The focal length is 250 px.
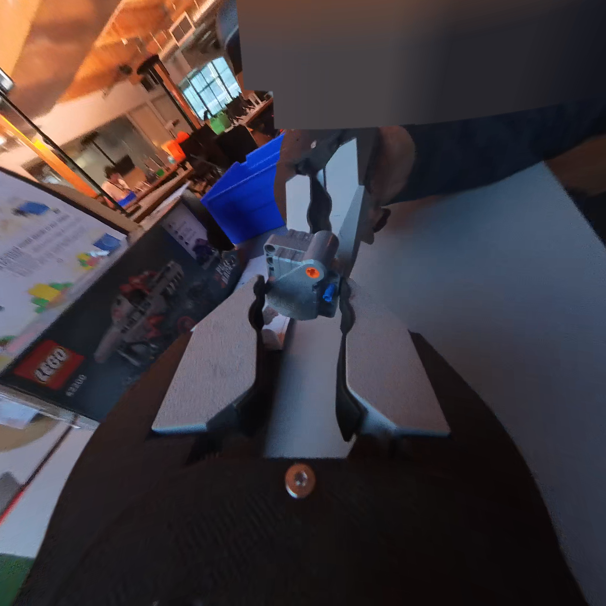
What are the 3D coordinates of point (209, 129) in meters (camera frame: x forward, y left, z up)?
(3.379, 1.248, 2.305)

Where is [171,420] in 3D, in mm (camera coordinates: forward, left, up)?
(64, 33, -30)

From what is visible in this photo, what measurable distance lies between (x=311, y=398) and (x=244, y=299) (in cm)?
13.0

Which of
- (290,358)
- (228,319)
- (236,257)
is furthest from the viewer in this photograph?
(236,257)

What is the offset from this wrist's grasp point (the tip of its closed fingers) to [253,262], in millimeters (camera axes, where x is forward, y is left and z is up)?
(276, 84, 54)

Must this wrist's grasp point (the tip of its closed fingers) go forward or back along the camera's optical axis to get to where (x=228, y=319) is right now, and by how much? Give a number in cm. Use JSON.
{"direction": "back", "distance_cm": 5.4}

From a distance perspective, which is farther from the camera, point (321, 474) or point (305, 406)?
point (305, 406)

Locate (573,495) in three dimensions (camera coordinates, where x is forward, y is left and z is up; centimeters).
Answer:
(11.2, -12.0, -8.5)

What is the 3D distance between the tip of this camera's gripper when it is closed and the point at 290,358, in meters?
0.118

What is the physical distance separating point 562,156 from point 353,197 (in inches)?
27.23

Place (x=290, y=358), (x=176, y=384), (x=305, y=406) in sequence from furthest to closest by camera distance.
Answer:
(x=290, y=358) → (x=305, y=406) → (x=176, y=384)

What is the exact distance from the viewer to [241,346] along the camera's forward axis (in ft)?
0.284

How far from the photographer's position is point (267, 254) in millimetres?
123

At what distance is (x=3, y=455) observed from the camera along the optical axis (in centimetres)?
41.1

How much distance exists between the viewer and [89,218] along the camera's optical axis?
0.400 metres

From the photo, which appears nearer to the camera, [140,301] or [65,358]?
[65,358]

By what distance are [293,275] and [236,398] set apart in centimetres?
6.6

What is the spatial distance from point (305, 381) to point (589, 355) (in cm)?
18.1

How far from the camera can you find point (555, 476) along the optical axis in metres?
0.119

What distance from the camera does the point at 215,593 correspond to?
0.123ft

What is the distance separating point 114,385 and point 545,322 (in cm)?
34.1

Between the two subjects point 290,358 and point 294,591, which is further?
point 290,358

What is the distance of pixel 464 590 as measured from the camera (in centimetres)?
3.8

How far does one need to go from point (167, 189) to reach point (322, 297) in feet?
7.748

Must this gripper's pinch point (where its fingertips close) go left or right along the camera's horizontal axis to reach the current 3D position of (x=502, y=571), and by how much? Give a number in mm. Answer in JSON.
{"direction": "right", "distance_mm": 31}

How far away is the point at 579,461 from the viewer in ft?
0.388

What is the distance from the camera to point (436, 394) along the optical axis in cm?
7.1
